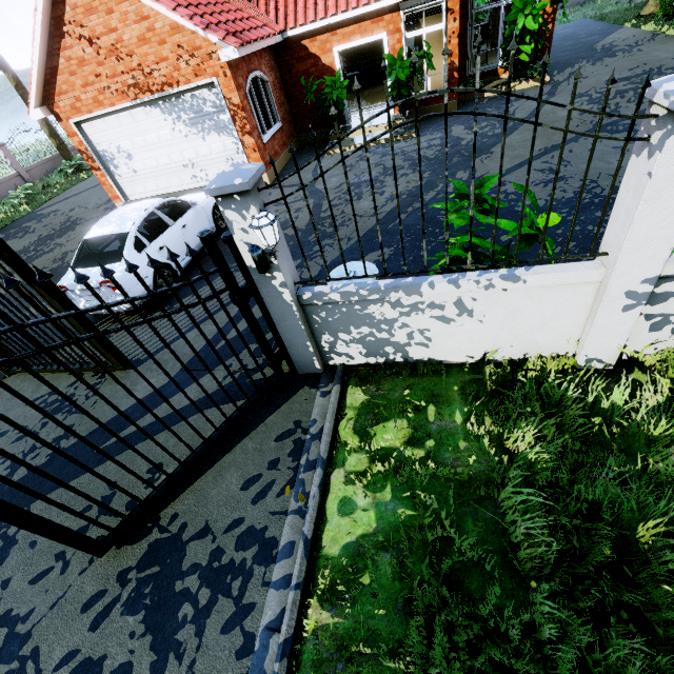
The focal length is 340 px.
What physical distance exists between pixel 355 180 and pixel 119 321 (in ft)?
26.3

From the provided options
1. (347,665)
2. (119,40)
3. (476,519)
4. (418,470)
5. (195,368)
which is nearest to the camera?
(347,665)

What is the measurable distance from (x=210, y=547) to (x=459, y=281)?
354cm

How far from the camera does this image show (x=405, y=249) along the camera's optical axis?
6215 mm

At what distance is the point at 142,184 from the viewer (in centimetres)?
1148

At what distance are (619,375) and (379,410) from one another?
258cm

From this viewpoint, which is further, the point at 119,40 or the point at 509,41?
the point at 509,41

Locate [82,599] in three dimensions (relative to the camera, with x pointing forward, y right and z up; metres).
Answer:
(3.19, -2.41, -2.49)

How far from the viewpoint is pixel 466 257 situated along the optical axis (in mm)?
3885

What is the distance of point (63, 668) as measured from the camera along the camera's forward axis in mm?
2838

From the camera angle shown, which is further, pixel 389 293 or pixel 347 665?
pixel 389 293

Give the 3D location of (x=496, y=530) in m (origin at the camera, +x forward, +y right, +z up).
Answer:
(2.87, 1.36, -1.64)

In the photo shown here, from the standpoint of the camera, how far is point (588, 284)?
3.12 metres

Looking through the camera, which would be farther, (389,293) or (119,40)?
(119,40)

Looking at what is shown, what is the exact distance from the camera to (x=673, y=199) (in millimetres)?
2408

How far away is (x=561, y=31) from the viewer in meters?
17.8

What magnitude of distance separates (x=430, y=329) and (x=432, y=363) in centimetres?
63

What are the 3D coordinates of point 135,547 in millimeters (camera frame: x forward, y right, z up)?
(3430, -2052, -2138)

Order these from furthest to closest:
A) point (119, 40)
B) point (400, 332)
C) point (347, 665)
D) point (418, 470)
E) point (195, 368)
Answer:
1. point (119, 40)
2. point (195, 368)
3. point (400, 332)
4. point (418, 470)
5. point (347, 665)

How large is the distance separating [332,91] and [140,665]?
13.2 metres

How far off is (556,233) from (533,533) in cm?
480

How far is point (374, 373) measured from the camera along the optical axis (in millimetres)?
4375

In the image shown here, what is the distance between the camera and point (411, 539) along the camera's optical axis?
2959 mm
